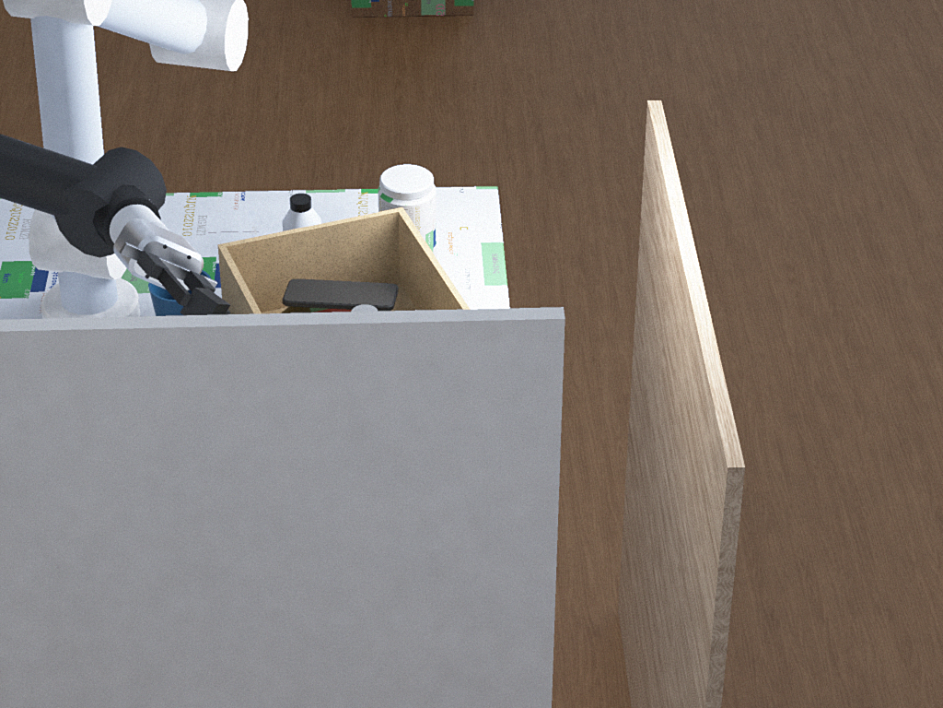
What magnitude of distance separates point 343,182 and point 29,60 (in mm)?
987

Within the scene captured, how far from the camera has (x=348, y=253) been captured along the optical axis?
9.608 ft

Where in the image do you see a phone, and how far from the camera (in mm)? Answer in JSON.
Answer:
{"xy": [340, 294], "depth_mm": 2849}

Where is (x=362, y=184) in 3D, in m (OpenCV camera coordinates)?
(-0.247, -0.382, 4.868)

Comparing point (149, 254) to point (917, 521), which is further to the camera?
point (917, 521)

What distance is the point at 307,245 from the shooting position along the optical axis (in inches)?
114.04

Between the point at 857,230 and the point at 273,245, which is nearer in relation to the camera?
the point at 273,245

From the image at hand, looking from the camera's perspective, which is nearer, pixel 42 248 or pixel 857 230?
pixel 42 248

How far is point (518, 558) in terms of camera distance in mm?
2307

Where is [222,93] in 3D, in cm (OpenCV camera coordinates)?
(-60.2, -62.9, 520.5)

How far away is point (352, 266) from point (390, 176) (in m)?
0.135

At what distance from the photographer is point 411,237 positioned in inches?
113.73

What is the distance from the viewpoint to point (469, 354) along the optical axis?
2.145m

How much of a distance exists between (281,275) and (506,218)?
6.187 ft

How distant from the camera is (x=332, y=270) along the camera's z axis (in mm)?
2935

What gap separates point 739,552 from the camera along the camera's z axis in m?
3.862

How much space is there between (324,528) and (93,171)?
548mm

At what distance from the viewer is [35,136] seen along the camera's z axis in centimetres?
503.6
